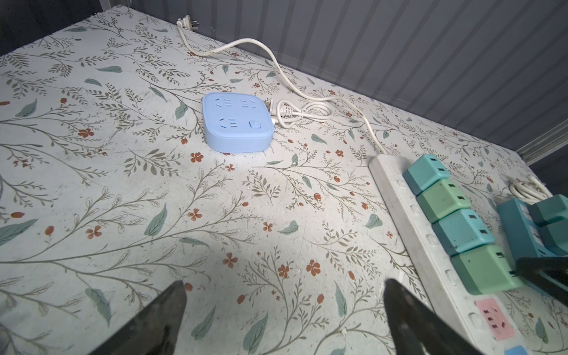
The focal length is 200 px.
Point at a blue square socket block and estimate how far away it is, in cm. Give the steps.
Position in the image: (238, 123)
Endpoints: (203, 122), (272, 122)
Size in the image = 272 - 203 = 69 px
Actual size ~ 9.8 cm
Depth = focal length * actual size / size in the image = 200 * 9.8 / 69 = 28.4 cm
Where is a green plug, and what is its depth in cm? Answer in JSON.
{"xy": [479, 270], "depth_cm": 22.3}
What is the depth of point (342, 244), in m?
0.26
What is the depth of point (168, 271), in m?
0.19
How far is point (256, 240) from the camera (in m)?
0.23
